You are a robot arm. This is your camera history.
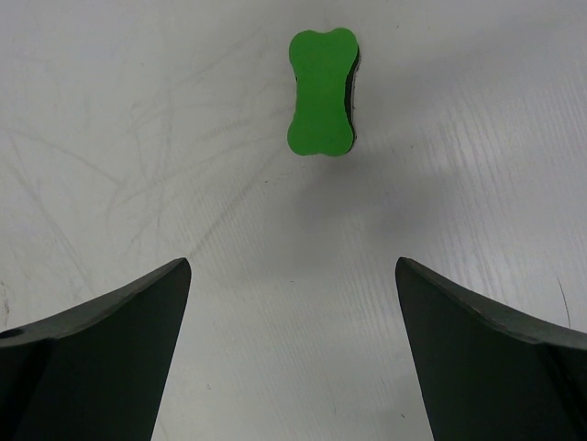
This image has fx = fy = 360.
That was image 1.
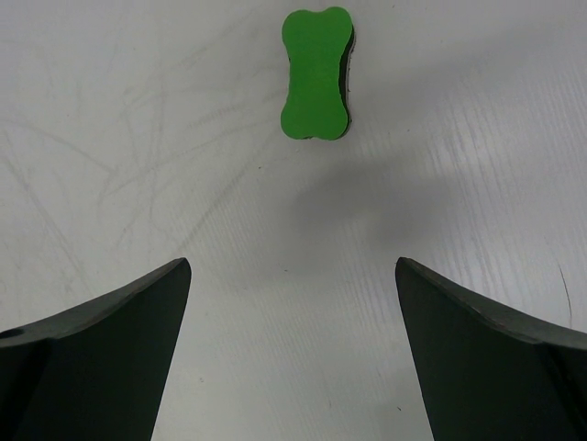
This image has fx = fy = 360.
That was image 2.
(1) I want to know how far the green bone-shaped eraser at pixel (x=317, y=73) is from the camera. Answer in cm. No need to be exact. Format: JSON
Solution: {"estimate_cm": 20}
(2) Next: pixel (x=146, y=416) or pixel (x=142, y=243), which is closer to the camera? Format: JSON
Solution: {"estimate": "pixel (x=146, y=416)"}
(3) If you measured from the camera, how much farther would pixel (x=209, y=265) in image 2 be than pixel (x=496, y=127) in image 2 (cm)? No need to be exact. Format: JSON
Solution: {"estimate_cm": 7}
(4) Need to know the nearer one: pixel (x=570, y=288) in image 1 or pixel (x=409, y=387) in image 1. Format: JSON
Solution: {"estimate": "pixel (x=570, y=288) in image 1"}
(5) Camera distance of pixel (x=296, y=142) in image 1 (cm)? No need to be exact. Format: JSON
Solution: {"estimate_cm": 22}
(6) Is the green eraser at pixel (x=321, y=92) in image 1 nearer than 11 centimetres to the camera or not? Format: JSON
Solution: {"estimate": false}
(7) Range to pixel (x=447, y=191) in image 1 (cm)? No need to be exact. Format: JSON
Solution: {"estimate_cm": 22}
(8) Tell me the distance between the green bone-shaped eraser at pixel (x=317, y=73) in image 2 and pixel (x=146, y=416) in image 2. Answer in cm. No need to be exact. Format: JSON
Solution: {"estimate_cm": 18}
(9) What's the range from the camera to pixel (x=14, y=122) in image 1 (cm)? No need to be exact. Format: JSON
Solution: {"estimate_cm": 30}
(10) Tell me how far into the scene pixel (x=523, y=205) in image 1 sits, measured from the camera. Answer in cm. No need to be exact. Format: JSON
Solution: {"estimate_cm": 21}
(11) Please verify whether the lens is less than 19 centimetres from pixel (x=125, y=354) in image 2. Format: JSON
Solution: {"estimate": true}
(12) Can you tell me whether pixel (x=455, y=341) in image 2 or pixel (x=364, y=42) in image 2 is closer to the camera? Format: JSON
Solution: {"estimate": "pixel (x=455, y=341) in image 2"}
